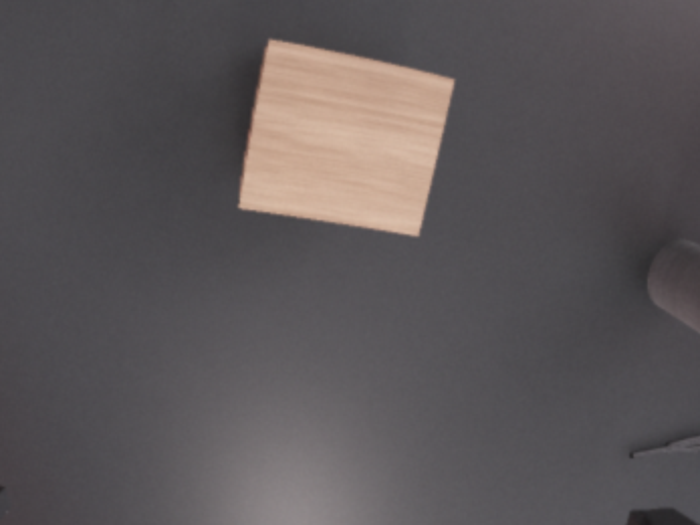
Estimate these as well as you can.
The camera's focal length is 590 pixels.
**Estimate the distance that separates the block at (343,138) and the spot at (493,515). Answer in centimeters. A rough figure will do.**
It comes to 20cm.

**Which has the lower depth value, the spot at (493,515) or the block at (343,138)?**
The block at (343,138), I think.

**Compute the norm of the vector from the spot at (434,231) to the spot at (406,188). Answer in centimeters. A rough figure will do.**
That's roughly 6cm.

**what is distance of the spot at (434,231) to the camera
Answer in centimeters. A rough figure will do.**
The spot at (434,231) sits about 21cm away.

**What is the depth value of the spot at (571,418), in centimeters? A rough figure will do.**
About 24cm from the camera.

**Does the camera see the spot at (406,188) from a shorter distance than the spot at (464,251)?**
yes

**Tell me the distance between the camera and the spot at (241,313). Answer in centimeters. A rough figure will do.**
Looks like 20cm.

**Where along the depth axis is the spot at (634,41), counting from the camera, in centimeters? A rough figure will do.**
Close to 19cm.

